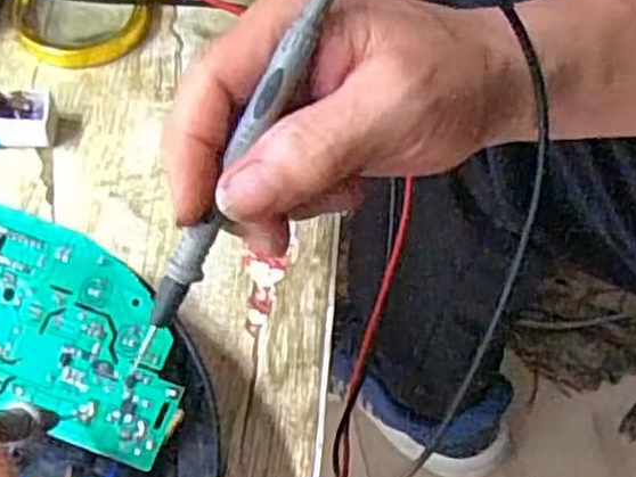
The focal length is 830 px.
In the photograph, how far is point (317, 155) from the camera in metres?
0.256

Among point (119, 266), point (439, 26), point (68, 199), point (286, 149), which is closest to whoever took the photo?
point (286, 149)

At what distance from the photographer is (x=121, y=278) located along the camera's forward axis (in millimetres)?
312

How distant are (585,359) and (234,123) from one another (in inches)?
27.23

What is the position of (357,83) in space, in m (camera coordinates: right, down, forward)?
(0.012, -0.049, 0.265)

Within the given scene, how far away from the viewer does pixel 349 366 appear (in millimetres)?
761

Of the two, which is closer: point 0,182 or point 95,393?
point 95,393

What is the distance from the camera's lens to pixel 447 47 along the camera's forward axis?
0.278m

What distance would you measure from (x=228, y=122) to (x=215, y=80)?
1.4 centimetres

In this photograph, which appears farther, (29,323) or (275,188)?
(29,323)

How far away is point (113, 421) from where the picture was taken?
0.957ft

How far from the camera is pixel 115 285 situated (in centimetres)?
31.1

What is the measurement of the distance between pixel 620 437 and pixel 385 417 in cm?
25.8

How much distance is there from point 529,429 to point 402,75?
2.103ft

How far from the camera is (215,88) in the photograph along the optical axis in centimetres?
26.4

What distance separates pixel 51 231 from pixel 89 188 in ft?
0.235

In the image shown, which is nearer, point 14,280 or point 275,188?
point 275,188

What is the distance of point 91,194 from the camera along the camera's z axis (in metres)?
0.383

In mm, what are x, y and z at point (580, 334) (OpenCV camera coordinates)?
(279, 102, 879)

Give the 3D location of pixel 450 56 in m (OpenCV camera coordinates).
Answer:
(0.043, -0.059, 0.276)

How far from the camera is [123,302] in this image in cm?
30.9

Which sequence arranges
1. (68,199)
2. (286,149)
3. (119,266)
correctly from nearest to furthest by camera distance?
(286,149) → (119,266) → (68,199)

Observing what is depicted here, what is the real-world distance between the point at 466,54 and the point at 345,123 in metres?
0.053
